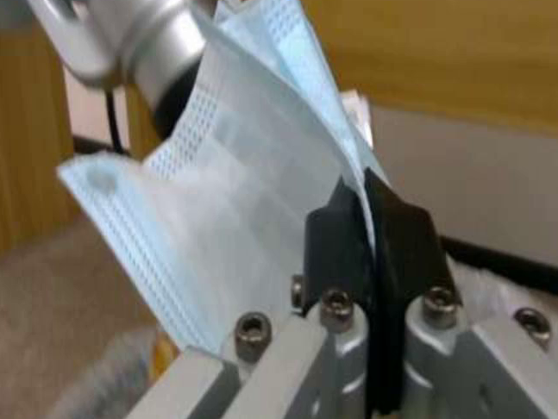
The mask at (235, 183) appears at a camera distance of 16.8 cm.
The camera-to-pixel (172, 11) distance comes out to 21.0 cm.
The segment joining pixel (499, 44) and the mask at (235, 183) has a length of 16.9 cm.
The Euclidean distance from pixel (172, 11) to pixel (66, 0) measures 6.2 cm.
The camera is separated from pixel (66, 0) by 22.8 cm.
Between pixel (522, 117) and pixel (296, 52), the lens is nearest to pixel (296, 52).
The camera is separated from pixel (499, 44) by 22.8 cm.
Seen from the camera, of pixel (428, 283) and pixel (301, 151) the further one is pixel (301, 151).
